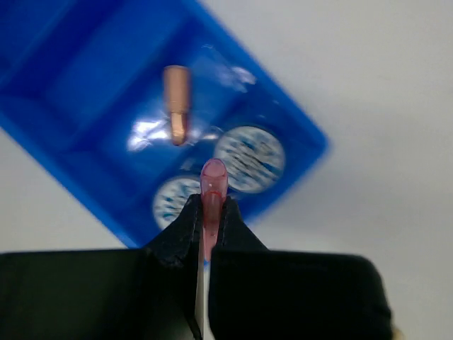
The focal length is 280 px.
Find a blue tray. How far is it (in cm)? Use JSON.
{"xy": [83, 61], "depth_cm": 30.9}
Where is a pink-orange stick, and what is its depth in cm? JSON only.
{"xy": [209, 200], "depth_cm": 12.5}
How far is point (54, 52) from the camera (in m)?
0.275
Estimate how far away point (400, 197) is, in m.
0.328
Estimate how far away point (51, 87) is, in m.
0.312
